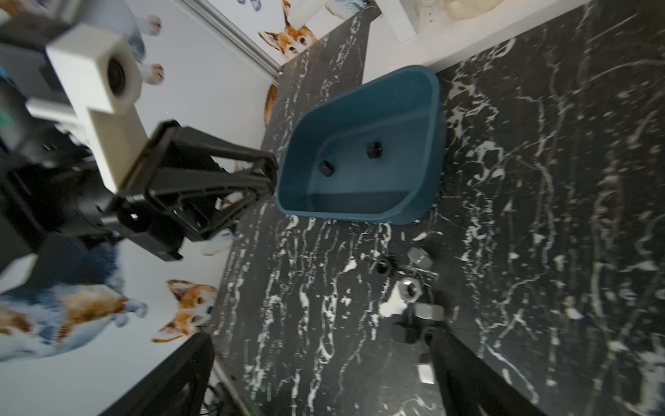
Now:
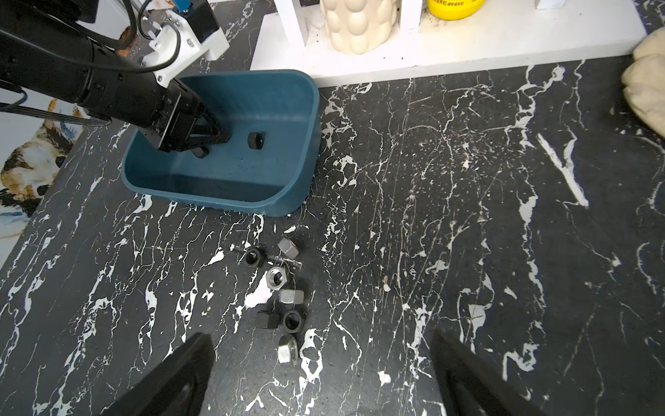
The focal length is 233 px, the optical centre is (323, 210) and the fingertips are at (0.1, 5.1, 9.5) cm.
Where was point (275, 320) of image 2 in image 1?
[413, 334]
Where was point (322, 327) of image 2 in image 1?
[473, 352]
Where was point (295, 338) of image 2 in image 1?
[437, 359]
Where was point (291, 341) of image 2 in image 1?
[432, 361]
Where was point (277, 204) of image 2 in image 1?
[404, 212]
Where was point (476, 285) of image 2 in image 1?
out of view
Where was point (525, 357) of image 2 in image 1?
out of view
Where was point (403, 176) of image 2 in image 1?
[589, 151]
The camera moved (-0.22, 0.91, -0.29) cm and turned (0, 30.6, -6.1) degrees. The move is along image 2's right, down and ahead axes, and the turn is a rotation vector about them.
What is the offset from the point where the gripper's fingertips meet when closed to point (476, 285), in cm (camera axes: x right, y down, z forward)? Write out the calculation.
Match in image 1: out of view, so can't triangulate
Depth ≈ 21.7 cm
Right of the camera ≈ 14.4 cm
Down from the camera ≈ 6.5 cm
Offset = (right, down, depth) - fingertips = (14.4, 6.5, 21.7) - (0.1, 5.1, 9.5) = (14.3, 1.4, 12.2) cm
Between the fingers? no
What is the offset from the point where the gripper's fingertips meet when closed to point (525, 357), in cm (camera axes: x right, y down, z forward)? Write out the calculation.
Match in image 1: out of view, so can't triangulate
Depth ≈ 19.2 cm
Right of the camera ≈ 16.8 cm
Down from the camera ≈ 11.3 cm
Offset = (right, down, depth) - fingertips = (16.8, 11.3, 19.2) - (0.1, 5.1, 9.5) = (16.7, 6.2, 9.7) cm
Between the fingers? no
